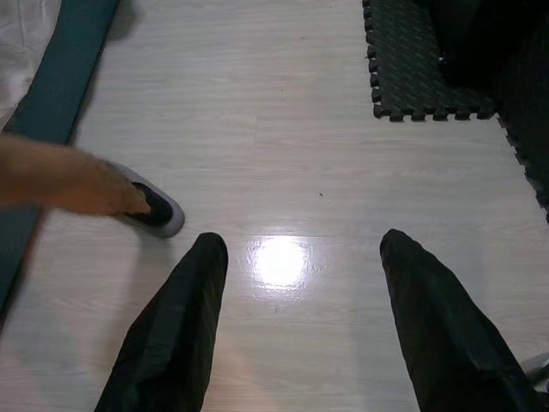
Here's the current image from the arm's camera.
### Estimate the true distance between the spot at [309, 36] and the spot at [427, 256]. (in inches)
My estimate is 41.7 inches.

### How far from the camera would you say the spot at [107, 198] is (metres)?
Somewhere near 0.557 metres.

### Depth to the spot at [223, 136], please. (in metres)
Approximately 0.896 metres.

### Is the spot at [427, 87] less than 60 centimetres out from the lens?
No.

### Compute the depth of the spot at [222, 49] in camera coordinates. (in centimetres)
The spot at [222, 49] sits about 102.9 centimetres away.

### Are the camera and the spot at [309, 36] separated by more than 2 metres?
No.

